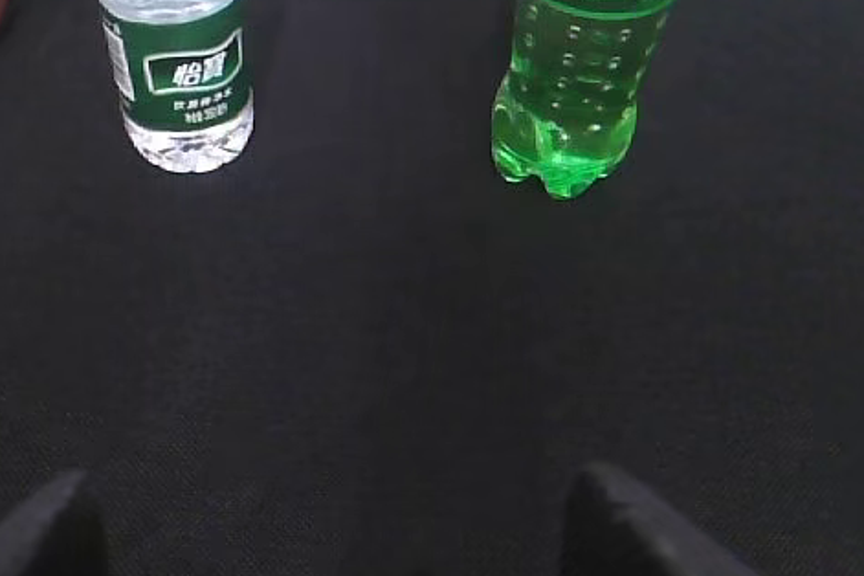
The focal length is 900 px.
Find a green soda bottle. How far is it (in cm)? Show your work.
Pixel: (586, 57)
Endpoints: (512, 50), (644, 75)
Apparent span = sqrt((644 - 512)**2 + (75 - 50)**2) = 134 px
Physical span ~ 4.7 cm
Depth = focal length * physical span / apparent span = 900 * 4.7 / 134 = 31.6 cm
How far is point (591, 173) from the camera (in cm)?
34.6
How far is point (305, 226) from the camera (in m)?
0.347
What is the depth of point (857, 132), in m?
0.376
